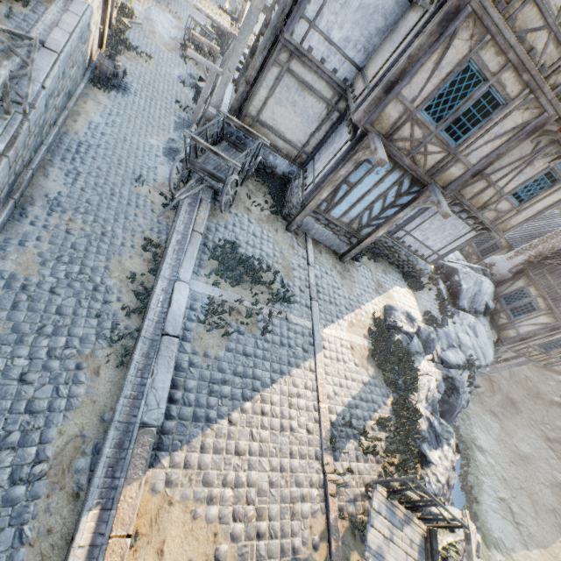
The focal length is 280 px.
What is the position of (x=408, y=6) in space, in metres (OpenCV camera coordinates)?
(3.37, -7.20, 7.37)

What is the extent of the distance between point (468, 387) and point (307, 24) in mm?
14130

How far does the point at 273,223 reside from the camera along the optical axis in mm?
9977

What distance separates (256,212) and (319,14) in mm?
5579

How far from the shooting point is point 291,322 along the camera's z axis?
26.3 feet

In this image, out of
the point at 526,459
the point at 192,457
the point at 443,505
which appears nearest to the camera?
the point at 192,457

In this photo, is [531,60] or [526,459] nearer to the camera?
[531,60]

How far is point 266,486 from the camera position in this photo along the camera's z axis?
5441mm

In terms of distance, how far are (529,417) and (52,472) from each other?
4197 centimetres

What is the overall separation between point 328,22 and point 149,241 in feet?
25.9

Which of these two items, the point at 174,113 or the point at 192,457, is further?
the point at 174,113

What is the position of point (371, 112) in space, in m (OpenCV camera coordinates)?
(2.37, -4.39, 7.33)

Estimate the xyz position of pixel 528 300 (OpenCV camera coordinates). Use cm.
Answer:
(1450, 115, 1642)

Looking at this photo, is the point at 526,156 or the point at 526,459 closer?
the point at 526,156

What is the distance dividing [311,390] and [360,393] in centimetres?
185

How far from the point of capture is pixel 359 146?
7.79 meters

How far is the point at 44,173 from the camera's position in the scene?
8.20 metres

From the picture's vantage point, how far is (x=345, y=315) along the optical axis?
9633mm

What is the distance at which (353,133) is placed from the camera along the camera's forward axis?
26.8 ft

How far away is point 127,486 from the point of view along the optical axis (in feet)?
13.8

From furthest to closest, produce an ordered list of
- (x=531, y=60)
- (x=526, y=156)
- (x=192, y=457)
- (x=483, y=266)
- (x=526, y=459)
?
1. (x=526, y=459)
2. (x=483, y=266)
3. (x=526, y=156)
4. (x=531, y=60)
5. (x=192, y=457)

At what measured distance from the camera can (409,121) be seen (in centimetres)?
742

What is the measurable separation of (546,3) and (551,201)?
693 centimetres
